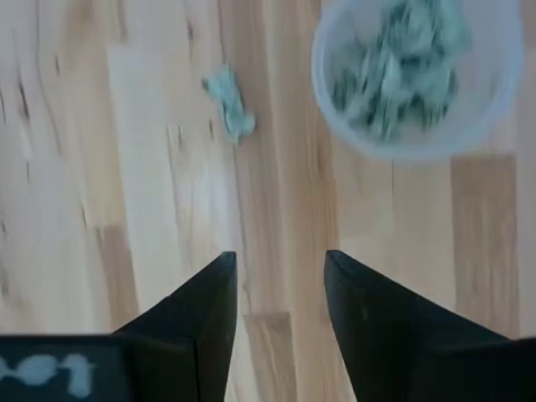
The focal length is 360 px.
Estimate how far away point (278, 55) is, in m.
0.279
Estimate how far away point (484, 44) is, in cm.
20.0
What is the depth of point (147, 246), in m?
0.309
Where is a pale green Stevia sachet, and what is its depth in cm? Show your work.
Pixel: (394, 72)
Endpoints: (333, 70), (455, 70)
Apparent span = 455 − 333 = 122 px
Actual span ≈ 7.2 cm
Distance = focal length × actual span ÷ apparent span = 360 × 7.2 ÷ 122 = 21.2 cm
